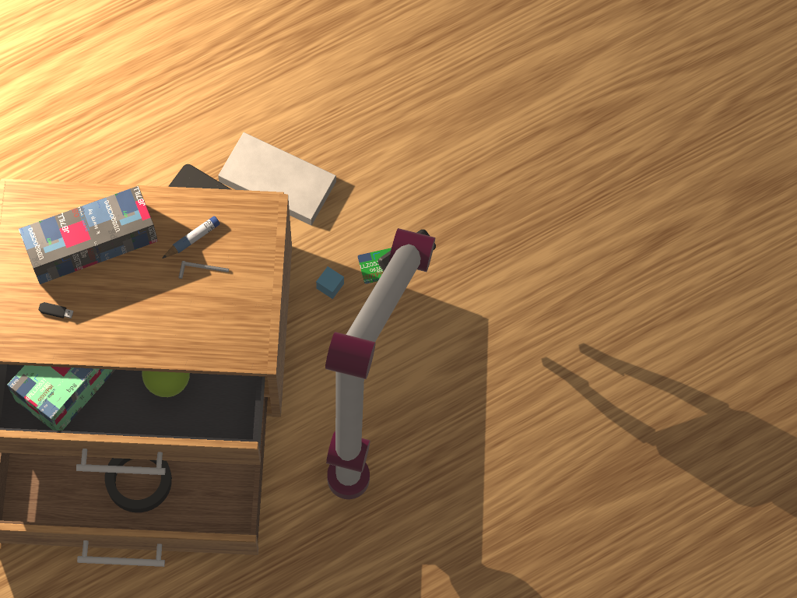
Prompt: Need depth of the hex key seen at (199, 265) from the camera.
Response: About 313cm.

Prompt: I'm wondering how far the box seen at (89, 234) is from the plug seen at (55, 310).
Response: About 13cm.

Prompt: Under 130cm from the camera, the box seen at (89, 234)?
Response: No.

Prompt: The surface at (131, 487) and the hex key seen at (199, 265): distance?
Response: About 39cm.

